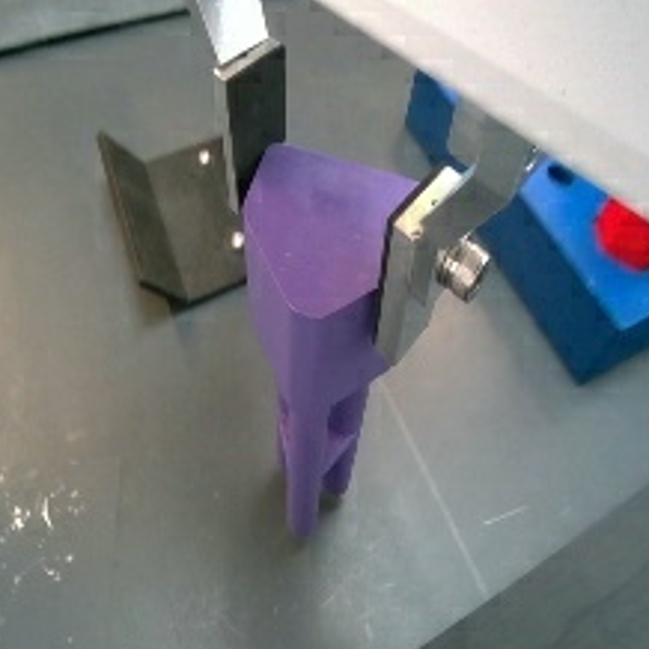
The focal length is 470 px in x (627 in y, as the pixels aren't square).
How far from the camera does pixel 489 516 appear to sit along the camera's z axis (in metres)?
0.272

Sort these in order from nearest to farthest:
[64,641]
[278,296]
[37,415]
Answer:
[278,296]
[64,641]
[37,415]

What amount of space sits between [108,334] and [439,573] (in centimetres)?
23.6

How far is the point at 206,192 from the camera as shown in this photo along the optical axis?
364mm

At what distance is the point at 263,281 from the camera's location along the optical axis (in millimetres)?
139

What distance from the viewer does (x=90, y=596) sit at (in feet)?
0.762

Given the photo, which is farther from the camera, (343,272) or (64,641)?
(64,641)

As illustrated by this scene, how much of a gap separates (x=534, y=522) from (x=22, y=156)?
1.423ft

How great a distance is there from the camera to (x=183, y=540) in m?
0.250

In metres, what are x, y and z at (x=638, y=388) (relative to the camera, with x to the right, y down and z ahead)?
(0.212, 0.033, 0.322)

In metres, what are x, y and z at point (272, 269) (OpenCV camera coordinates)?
(-0.015, -0.012, 0.131)

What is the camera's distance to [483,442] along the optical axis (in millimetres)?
293

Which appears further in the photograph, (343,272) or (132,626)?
(132,626)

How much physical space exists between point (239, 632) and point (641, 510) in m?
0.227

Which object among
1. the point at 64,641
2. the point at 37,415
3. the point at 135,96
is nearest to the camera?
the point at 64,641

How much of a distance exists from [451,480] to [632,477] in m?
0.115

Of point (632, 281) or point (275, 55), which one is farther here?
point (632, 281)

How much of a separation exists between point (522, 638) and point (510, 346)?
0.505ft

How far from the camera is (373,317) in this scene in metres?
0.138

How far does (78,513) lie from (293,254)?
199mm

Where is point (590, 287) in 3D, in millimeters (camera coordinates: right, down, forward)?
(164, -17, 293)

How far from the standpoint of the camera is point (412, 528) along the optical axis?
0.265m

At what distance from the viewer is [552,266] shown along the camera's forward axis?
316 millimetres
